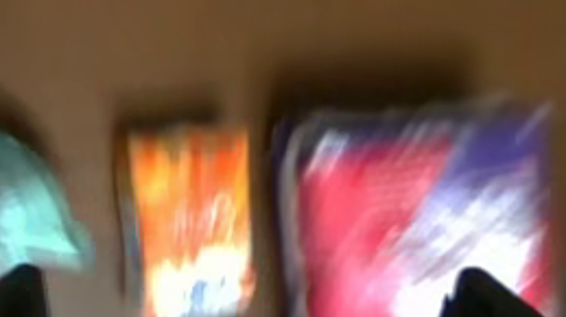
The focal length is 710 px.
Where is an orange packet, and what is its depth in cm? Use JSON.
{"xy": [184, 167], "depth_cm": 31.3}
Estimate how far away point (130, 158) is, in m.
0.31
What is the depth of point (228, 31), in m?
0.36
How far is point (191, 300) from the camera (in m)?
0.31
